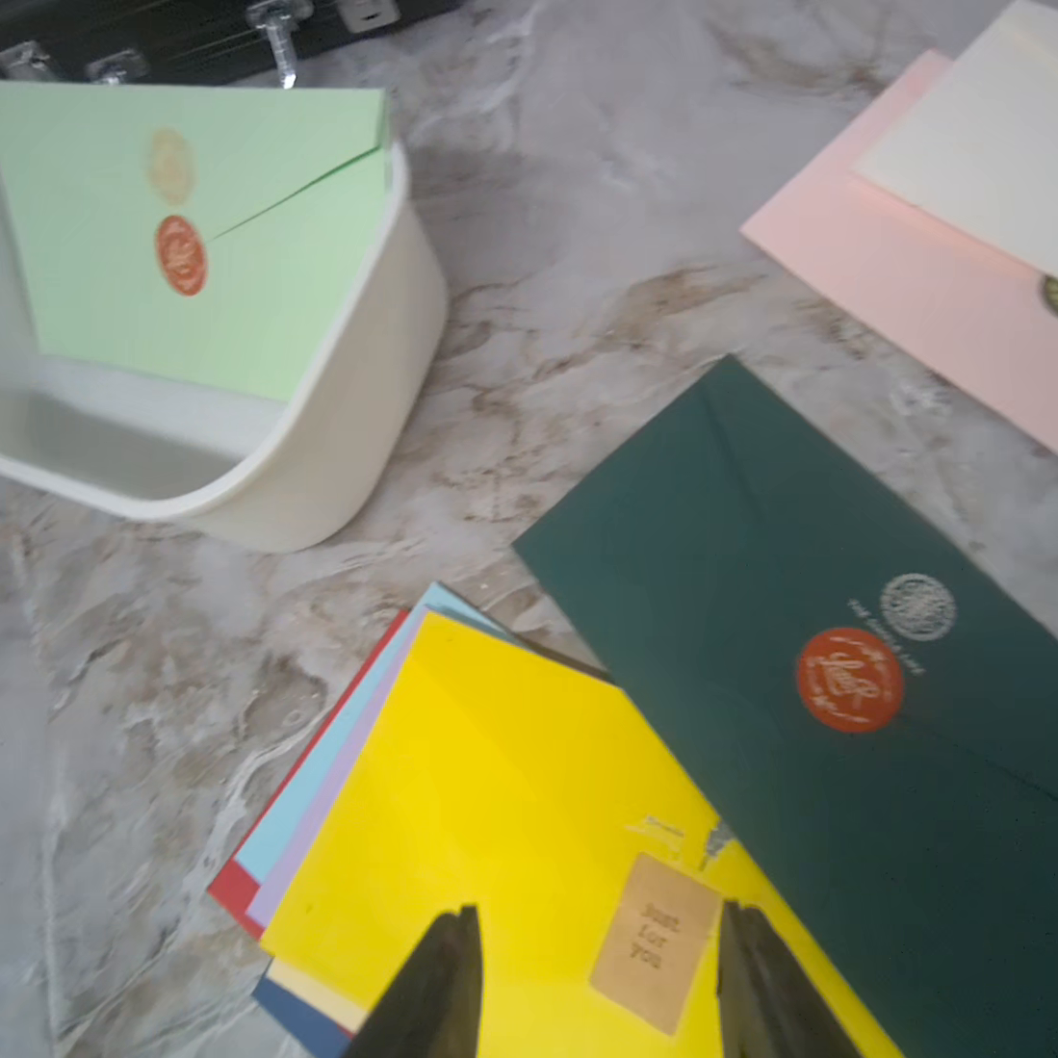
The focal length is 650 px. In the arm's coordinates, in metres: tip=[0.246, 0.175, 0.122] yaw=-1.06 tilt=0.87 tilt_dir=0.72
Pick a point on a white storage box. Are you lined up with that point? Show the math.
White storage box: at (264, 471)
Spot straight below the gripper: (688, 898)
Gap right in the picture ≈ -0.120 m
Gap up in the picture ≈ 0.113 m
Picture right, in the arm's axes = (cos(yaw), sin(yaw)) = (cos(-1.06), sin(-1.06)) = (0.489, -0.872)
Picture up, in the arm's axes = (-sin(yaw), cos(yaw)) = (0.872, 0.489)
Move = gap right × picture right + gap up × picture up = -0.120 × (0.489, -0.872) + 0.113 × (0.872, 0.489) = (0.040, 0.160) m
Goal = tip + move = (0.246, 0.175) + (0.040, 0.160) = (0.286, 0.335) m
Length of the move = √(0.040² + 0.160²) = 0.165 m
Lined up (within 0.02 m)? 0.165 ≥ 0.02, so no
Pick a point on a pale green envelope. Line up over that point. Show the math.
Pale green envelope: at (283, 198)
Spot straight below the gripper: (688, 898)
Gap right in the picture ≈ -0.135 m
Gap up in the picture ≈ 0.224 m
Picture right, in the arm's axes = (cos(yaw), sin(yaw)) = (cos(-1.06), sin(-1.06)) = (0.489, -0.872)
Picture up, in the arm's axes = (-sin(yaw), cos(yaw)) = (0.872, 0.489)
Move = gap right × picture right + gap up × picture up = -0.135 × (0.489, -0.872) + 0.224 × (0.872, 0.489) = (0.129, 0.227) m
Goal = tip + move = (0.246, 0.175) + (0.129, 0.227) = (0.375, 0.402) m
Length of the move = √(0.129² + 0.227²) = 0.261 m
Lined up before moving (within 0.02 m)? 0.261 ≥ 0.02, so no
